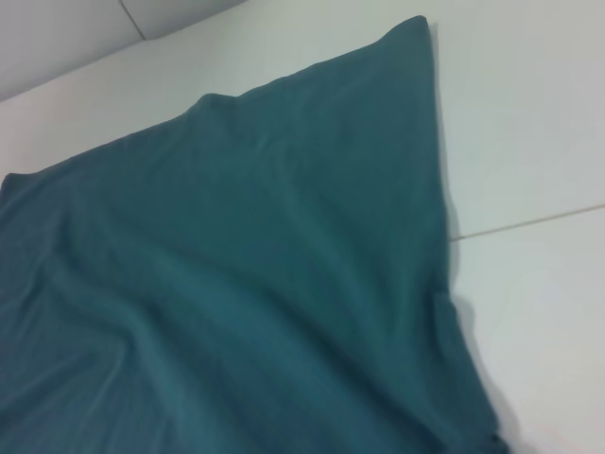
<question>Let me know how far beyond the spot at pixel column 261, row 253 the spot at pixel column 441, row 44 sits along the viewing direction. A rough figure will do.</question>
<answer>0.11 meters.</answer>
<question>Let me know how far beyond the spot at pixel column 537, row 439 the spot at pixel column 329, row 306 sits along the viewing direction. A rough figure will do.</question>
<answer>0.10 meters.</answer>
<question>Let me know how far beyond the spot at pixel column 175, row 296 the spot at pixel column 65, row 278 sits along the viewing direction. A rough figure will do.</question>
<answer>0.09 meters.</answer>
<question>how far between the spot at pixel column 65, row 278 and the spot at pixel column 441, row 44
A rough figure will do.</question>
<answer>0.39 meters.</answer>
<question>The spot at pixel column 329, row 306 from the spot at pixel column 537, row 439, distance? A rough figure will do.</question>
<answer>0.14 meters.</answer>
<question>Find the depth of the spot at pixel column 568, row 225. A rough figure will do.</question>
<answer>0.31 meters.</answer>
